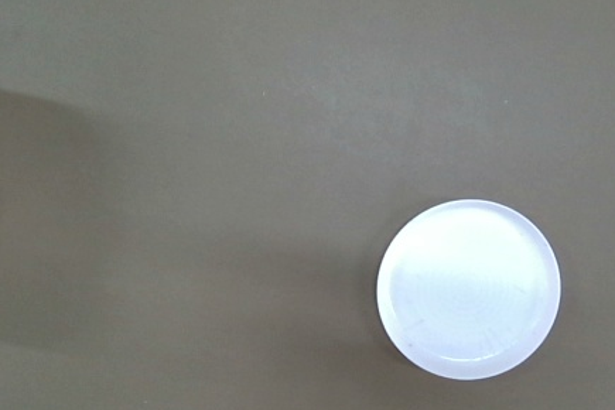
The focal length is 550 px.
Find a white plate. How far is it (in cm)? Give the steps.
Position in the image: (467, 274)
Edge pixels: (403, 354), (532, 225)
Size in the image = √((532 − 403)² + (354 − 225)²) = 182 px
True size ≈ 18.6 cm
Distance = focal length × true size ÷ size in the image = 550 × 18.6 ÷ 182 = 56.2 cm
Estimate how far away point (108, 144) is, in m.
0.55
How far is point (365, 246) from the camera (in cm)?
56.1
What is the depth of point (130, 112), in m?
0.54
